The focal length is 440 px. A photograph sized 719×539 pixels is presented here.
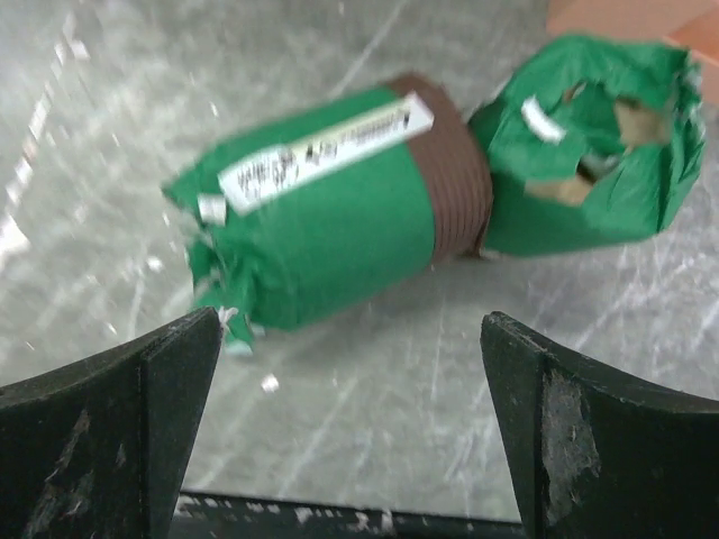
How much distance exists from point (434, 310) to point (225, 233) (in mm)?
180

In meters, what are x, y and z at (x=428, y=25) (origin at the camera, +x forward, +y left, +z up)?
(0.342, -0.047, 0.188)

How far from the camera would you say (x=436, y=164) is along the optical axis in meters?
0.213

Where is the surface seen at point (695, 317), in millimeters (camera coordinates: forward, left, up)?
(396, -298, -46)

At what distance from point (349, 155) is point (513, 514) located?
11.72 inches

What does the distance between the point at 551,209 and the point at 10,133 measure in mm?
313

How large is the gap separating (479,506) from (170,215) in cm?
30.1

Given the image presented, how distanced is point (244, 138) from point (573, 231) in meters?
0.173

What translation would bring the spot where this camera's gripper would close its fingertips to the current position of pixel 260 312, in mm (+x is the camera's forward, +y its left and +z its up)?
(66, 49, -6)

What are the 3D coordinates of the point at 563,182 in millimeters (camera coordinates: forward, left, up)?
(215, -95, 41)

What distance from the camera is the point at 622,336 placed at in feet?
1.220

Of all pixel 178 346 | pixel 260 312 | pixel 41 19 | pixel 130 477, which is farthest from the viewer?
pixel 41 19

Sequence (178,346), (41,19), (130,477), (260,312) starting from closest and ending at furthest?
(130,477)
(178,346)
(260,312)
(41,19)

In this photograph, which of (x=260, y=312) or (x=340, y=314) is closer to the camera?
(x=260, y=312)

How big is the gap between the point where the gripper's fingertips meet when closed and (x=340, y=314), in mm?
159

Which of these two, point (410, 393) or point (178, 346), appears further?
point (410, 393)

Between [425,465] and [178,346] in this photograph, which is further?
[425,465]

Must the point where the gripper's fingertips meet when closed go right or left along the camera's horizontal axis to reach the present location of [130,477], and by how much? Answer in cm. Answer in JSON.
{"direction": "left", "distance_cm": 4.6}

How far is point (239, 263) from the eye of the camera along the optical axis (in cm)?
19.7

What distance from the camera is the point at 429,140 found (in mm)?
213

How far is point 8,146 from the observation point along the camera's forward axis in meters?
0.261

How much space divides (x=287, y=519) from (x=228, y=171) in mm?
227

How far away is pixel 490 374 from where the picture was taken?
5.63 inches

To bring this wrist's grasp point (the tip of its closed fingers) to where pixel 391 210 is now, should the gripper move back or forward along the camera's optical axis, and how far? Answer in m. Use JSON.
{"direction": "forward", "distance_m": 0.058}

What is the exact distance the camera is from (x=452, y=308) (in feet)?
1.085

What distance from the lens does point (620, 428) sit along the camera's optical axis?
73 mm

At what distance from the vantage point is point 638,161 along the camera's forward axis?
0.216 meters
